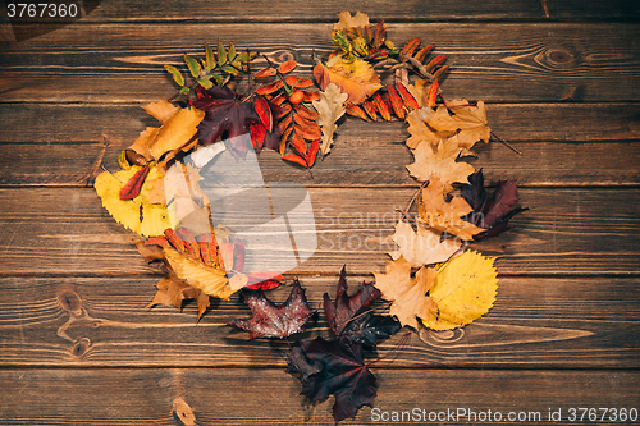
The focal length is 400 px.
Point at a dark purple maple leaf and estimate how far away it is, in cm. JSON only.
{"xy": [334, 374], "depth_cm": 43.1}
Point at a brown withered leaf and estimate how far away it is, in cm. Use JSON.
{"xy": [329, 113], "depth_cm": 49.3}
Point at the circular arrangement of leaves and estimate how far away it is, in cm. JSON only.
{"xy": [302, 138], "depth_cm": 50.0}
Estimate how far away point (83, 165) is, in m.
0.504
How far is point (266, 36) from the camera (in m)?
0.536
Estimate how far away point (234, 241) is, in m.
0.475
